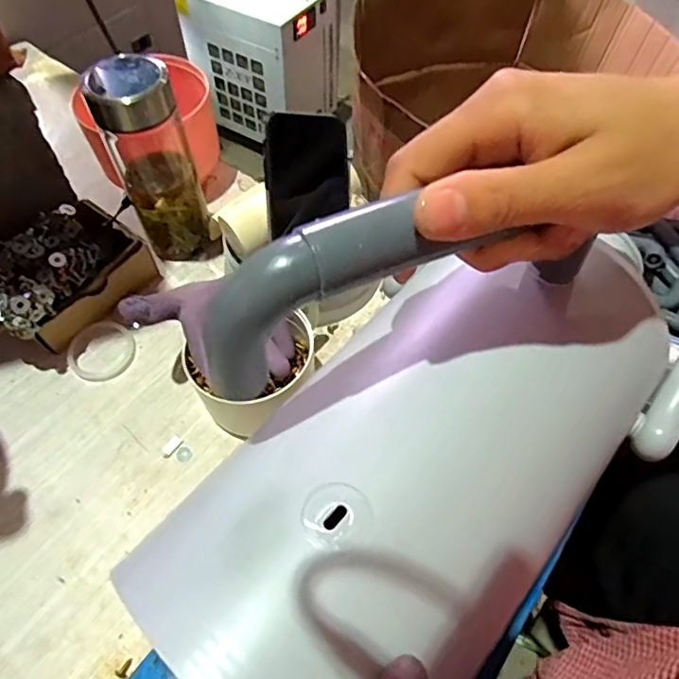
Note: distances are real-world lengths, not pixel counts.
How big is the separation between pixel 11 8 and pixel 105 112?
626 millimetres

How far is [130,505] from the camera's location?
446 mm

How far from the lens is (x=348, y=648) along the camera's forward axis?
0.186 meters

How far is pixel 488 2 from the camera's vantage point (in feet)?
3.927

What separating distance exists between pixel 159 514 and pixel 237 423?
0.098 m

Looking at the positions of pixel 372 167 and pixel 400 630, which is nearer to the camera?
pixel 400 630

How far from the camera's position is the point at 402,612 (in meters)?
0.198

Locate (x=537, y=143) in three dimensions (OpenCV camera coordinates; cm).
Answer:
(7.1, -7.0, 19.1)

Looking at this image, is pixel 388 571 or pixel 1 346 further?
pixel 1 346

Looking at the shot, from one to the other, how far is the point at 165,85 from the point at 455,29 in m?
1.002

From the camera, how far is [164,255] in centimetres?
59.4

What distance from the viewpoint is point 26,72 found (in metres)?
0.804

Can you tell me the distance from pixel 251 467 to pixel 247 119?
161.7 centimetres

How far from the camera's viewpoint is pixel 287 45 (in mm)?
1421

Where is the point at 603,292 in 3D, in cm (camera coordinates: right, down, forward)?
(13.7, -2.4, 27.8)

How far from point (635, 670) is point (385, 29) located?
126.4 cm

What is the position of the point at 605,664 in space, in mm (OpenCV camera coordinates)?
(276, 337, 555)

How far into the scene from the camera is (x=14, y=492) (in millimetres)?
453

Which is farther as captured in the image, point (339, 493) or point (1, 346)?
point (1, 346)

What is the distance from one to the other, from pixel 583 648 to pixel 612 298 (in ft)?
1.659

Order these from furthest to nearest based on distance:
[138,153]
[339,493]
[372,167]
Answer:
[372,167] > [138,153] > [339,493]

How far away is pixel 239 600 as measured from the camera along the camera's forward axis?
193 millimetres

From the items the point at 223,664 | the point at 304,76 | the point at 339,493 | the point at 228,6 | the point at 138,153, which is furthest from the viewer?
the point at 304,76
